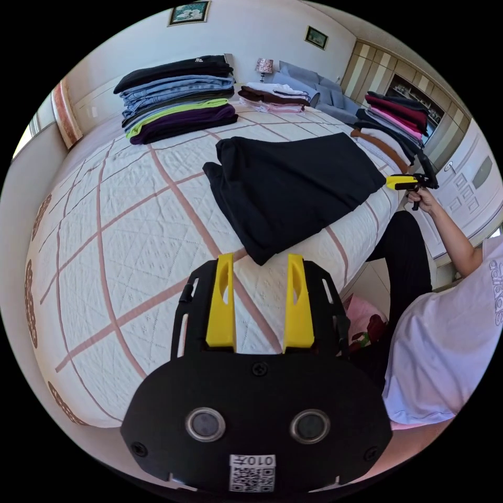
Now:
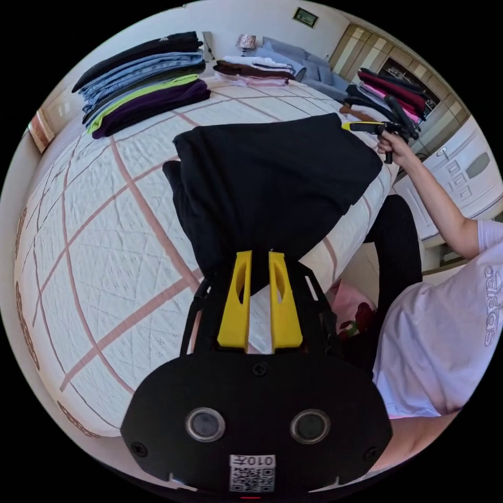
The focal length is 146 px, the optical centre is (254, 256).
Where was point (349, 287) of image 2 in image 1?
[361, 300]
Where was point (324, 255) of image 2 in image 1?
[335, 254]
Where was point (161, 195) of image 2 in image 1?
[201, 197]
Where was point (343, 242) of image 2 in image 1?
[353, 246]
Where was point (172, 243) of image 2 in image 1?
[210, 234]
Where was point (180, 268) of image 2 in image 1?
[215, 253]
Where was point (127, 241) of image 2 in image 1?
[168, 230]
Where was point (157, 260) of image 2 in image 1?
[196, 246]
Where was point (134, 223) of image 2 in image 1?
[175, 216]
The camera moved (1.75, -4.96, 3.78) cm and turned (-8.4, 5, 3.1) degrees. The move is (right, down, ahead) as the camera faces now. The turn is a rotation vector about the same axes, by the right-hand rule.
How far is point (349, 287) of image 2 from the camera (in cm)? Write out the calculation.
In image 1: (361, 300)
Lens distortion: too large to triangulate
Estimated depth ≈ 59.0 cm
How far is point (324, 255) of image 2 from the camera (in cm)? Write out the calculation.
In image 1: (335, 254)
Lens distortion: too large to triangulate
Estimated depth ≈ 24.7 cm
